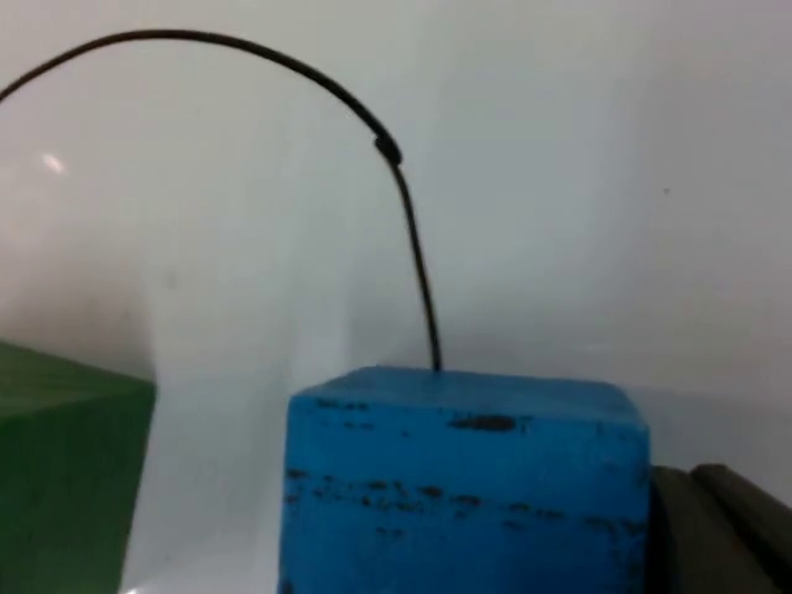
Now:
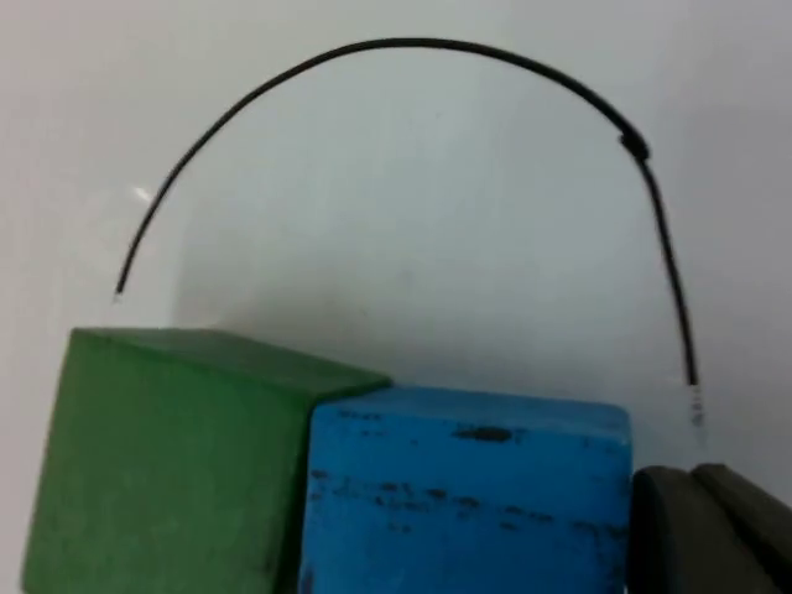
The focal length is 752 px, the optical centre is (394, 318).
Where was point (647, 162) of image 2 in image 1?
[400, 166]
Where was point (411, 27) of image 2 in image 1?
[175, 17]
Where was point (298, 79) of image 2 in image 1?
[63, 68]
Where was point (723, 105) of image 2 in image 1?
[471, 110]
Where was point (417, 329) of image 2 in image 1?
[183, 331]
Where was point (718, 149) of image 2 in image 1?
[465, 153]
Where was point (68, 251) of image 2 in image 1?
out of view
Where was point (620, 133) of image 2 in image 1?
[376, 136]
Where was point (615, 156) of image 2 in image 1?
[371, 158]
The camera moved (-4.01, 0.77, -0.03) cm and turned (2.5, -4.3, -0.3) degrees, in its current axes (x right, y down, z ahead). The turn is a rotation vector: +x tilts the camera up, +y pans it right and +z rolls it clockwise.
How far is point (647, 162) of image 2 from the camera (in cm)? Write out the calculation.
Same point in image 1: (400, 166)
Lens distortion: small
Without the rotation = (400, 166) rotated by (-2.5, 4.3, 0.3) degrees = (457, 200)
Shift in x = 457 - 647 = -190 px
Pixels from centre = 457 - 394 = 63 px
Depth = (focal length * move right - pixels from centre * move ahead) / shift = (752 * (-4.01) - 63 * (-0.03)) / (-190) = (-3015.52 - (-1.89)) / (-190) = -3013.63 / (-190) = 15.9 cm
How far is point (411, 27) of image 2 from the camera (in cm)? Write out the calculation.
Same point in image 1: (175, 17)
Lens distortion: small
Without the rotation = (175, 17) rotated by (-2.5, 4.3, 0.3) degrees = (239, 59)
Shift in x = 239 - 411 = -172 px
Pixels from centre = 239 - 394 = -155 px
Depth = (focal length * move right - pixels from centre * move ahead) / shift = (752 * (-4.01) - (-155) * (-0.03)) / (-172) = (-3015.52 - 4.65) / (-172) = -3020.17 / (-172) = 17.6 cm
